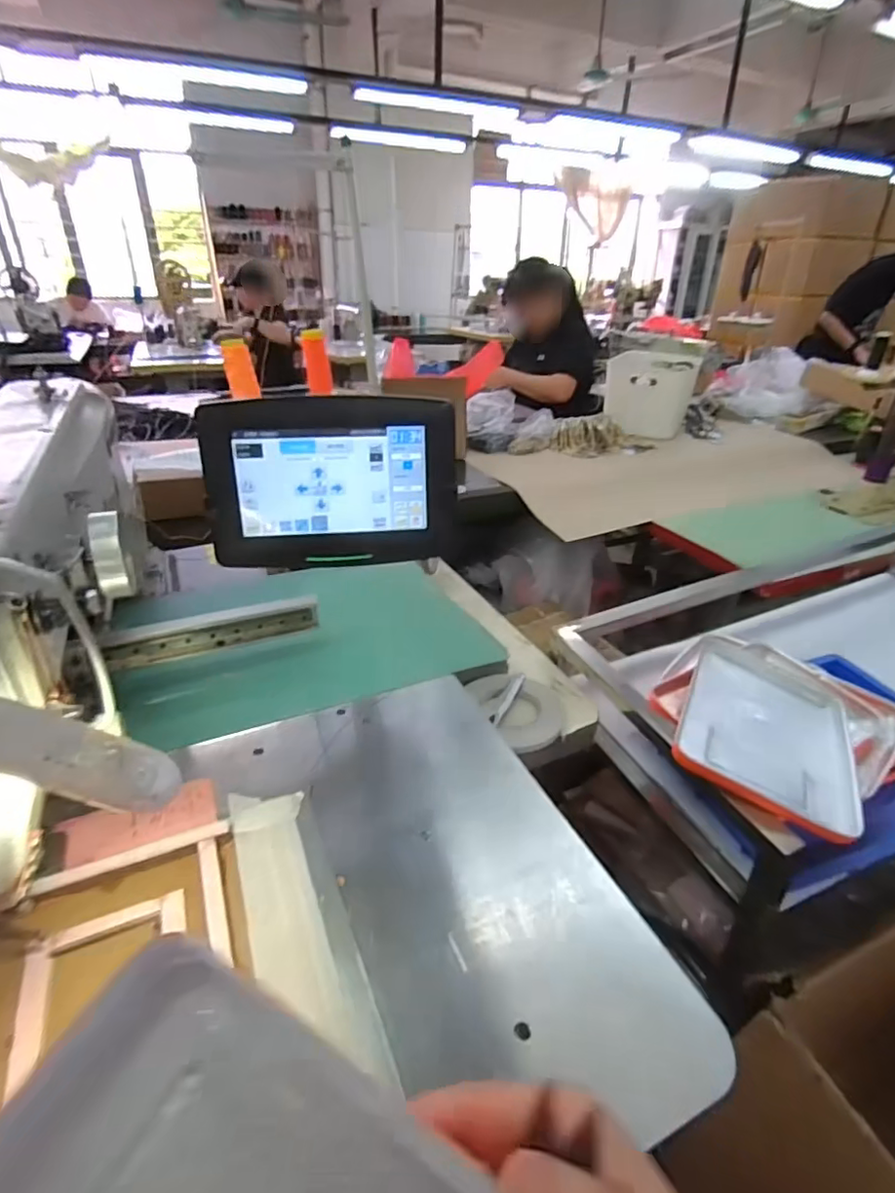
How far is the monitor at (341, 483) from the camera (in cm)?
48.6
